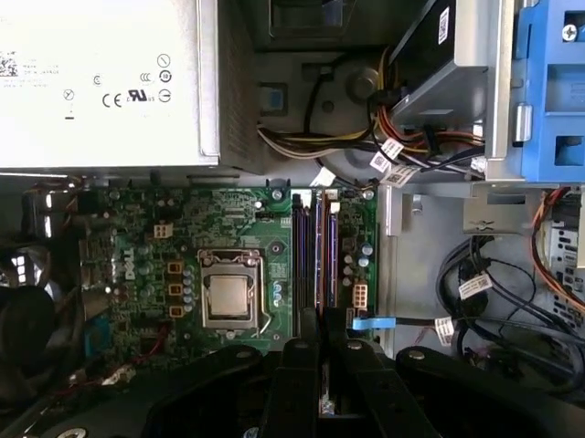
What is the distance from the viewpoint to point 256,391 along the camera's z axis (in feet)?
0.360

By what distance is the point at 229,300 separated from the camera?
0.965ft

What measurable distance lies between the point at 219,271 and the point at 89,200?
0.116 metres

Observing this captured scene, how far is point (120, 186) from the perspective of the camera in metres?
0.295

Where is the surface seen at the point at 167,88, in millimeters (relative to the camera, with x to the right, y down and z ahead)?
(-50, -54, 143)

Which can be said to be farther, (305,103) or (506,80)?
(305,103)

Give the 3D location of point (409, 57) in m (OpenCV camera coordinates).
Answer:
(0.065, -0.093, 0.200)

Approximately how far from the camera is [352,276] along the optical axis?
0.948ft

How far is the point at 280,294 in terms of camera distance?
0.973 ft

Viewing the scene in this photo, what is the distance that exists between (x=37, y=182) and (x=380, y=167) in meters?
0.230

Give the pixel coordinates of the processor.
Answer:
(227, 300)

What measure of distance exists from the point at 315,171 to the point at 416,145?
3.11 inches

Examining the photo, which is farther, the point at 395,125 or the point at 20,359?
the point at 395,125

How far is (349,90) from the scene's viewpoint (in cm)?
28.9

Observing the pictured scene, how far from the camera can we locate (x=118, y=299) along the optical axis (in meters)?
0.302

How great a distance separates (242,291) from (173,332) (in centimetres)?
7.1

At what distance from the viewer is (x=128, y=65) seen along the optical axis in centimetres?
14.3

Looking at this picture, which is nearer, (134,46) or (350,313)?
(134,46)

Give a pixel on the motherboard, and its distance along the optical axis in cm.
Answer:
[136, 246], 29.6 cm
